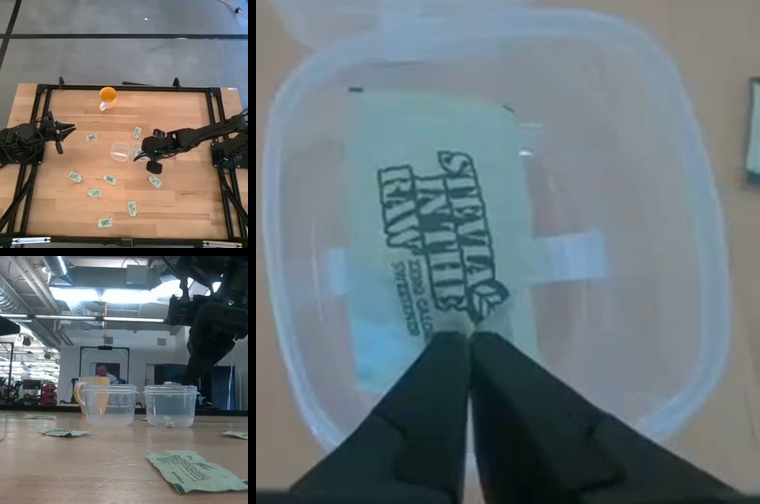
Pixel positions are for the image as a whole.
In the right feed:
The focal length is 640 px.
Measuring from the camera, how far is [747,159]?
0.193 meters

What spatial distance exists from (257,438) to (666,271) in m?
0.117

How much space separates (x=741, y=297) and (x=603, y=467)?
13.2 cm

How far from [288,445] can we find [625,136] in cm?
12.2

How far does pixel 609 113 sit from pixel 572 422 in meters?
0.120

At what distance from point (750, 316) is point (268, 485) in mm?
137

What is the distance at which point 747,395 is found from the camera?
181mm

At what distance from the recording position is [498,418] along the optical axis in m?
0.085

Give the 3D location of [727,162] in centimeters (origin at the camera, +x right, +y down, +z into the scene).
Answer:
(6.1, -2.5, 19.2)

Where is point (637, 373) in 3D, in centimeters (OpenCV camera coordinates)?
(3.2, 3.2, 17.0)

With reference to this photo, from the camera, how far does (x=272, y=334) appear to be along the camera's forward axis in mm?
160

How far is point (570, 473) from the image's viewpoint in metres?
0.064

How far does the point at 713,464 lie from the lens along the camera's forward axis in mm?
176

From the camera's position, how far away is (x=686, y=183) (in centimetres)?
18.1

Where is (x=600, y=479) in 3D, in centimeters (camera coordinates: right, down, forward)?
(0.9, 2.2, 6.2)

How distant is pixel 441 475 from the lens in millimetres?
60

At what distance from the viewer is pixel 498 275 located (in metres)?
0.126
